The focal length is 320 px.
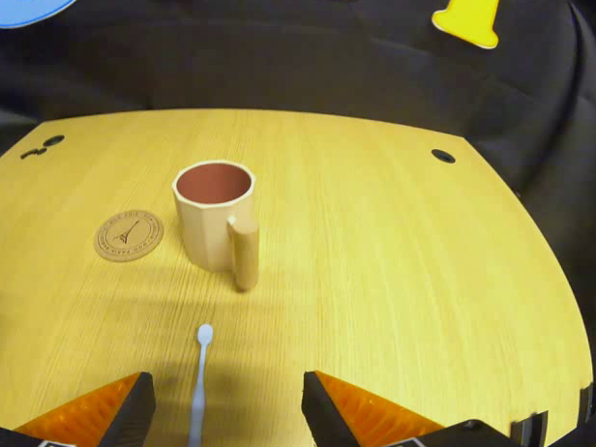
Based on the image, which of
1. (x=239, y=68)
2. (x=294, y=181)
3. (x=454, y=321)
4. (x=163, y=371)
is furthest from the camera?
(x=239, y=68)

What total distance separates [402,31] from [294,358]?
626mm

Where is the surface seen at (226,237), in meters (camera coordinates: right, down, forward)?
(-0.063, 0.014, 0.273)

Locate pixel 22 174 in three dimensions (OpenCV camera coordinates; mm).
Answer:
(-490, -116, 400)

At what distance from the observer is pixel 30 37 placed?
13.01 inches

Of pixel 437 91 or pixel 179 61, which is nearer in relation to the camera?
pixel 179 61

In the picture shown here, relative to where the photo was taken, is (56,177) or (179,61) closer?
(56,177)

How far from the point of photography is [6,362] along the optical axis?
17.4 cm

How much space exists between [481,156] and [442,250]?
1.602ft

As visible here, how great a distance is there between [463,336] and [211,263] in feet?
0.948

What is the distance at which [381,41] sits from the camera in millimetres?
488

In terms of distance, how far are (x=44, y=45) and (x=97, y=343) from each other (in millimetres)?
637

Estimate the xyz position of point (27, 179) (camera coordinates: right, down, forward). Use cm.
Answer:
(-46.4, -10.1, 39.2)

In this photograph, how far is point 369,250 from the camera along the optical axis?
364 millimetres

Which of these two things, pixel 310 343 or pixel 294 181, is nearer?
pixel 310 343

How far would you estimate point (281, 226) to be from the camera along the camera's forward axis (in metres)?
0.374

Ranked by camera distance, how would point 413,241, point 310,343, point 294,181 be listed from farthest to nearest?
point 294,181 → point 413,241 → point 310,343

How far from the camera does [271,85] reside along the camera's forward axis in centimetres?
57.5

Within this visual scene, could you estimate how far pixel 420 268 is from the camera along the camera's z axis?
35.4cm

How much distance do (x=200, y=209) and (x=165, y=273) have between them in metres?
0.107

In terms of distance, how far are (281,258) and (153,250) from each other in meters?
0.144

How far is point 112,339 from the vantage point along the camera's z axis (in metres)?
0.229

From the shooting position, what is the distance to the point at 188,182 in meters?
0.289
